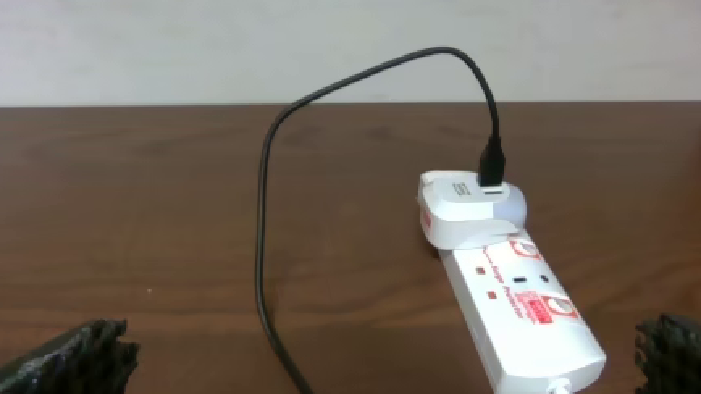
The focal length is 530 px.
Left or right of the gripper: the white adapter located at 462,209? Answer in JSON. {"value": "right"}
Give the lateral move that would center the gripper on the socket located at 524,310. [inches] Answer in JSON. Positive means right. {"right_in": 3.4}
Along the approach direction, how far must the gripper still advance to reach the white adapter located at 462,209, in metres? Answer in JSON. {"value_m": 0.232}
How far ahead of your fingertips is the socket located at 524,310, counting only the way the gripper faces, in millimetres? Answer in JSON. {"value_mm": 170}
